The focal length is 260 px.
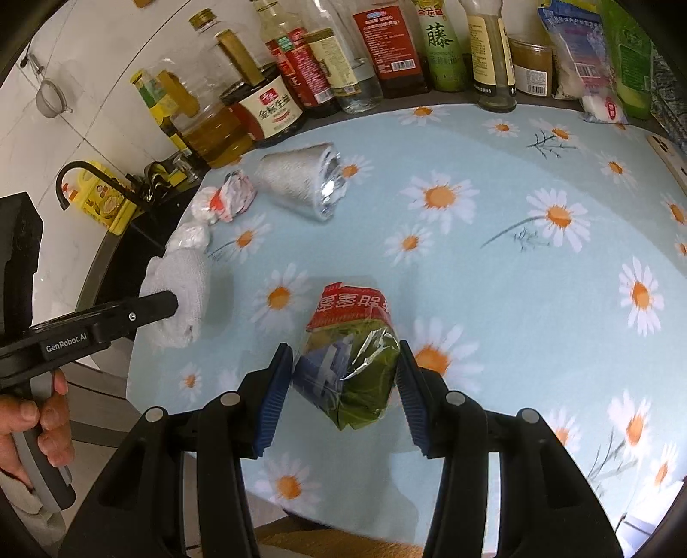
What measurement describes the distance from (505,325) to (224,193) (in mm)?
301

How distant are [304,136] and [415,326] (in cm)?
30.8

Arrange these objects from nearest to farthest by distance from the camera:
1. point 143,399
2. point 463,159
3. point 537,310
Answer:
1. point 537,310
2. point 463,159
3. point 143,399

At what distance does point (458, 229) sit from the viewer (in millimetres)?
183

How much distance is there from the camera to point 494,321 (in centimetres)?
14.6

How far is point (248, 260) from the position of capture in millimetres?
257

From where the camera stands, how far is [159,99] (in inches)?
12.07

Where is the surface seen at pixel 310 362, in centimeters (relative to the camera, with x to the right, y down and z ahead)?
(-1.3, 3.4, 11.1)

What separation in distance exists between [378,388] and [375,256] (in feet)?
0.39

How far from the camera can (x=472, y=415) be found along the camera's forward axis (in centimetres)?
6.5

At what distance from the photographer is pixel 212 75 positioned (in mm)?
276

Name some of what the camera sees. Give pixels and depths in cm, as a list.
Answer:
- crumpled red-and-green snack wrapper (350, 352): 10.6 cm

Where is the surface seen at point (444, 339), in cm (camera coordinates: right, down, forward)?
(6.5, 3.5, 15.5)

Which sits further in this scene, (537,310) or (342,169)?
(342,169)

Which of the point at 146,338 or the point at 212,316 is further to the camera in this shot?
the point at 146,338

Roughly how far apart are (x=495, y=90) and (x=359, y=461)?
1.214 feet

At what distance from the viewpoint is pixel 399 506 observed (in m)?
0.12

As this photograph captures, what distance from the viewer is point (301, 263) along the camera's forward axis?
8.94 inches
